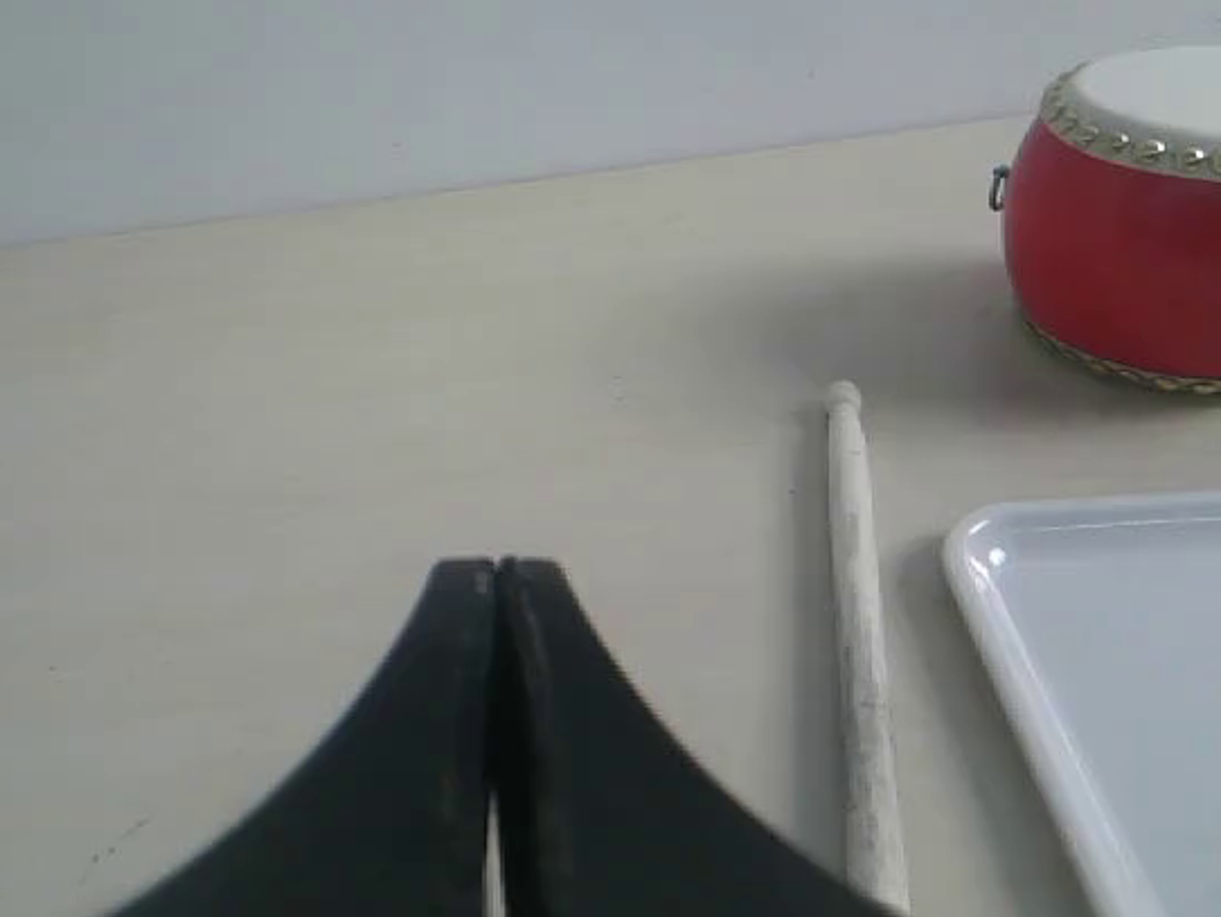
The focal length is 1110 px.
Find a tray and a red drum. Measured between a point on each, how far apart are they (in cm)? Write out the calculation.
Tray: pixel (1075, 699), depth ≈ 32.1 cm
Red drum: pixel (1129, 217), depth ≈ 39.9 cm
Offset across the image ≈ 15.9 cm
Depth offset = 39.9 - 32.1 = 7.8 cm
Straight-line distance = √(offset across the image² + depth offset²) = √(15.9² + 7.8²) = 17.7 cm
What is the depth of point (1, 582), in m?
0.415
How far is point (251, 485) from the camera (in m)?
0.448
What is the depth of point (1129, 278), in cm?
40.8
